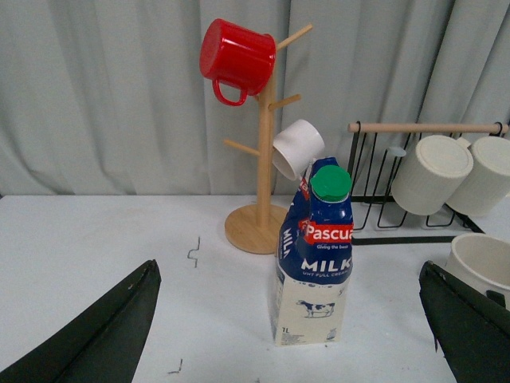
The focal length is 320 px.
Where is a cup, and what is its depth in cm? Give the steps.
Position in the image: (438, 165)
Edge pixels: (402, 207), (458, 139)
Size in pixels = √((458 - 402)² + (207 - 139)²) = 88 px
Real size ≈ 12.2 cm
Distance = focal length × real size / size in pixels = 320 × 12.2 / 88 = 44.4 cm
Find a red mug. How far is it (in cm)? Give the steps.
Position in the image: (237, 56)
Edge pixels: (222, 102), (246, 28)
Size in pixels = √((246 - 222)² + (102 - 28)²) = 78 px
Real size ≈ 8.6 cm
Distance = focal length × real size / size in pixels = 320 × 8.6 / 78 = 35.3 cm
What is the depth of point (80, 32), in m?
0.45
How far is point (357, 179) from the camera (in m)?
0.59
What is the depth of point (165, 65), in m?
0.47
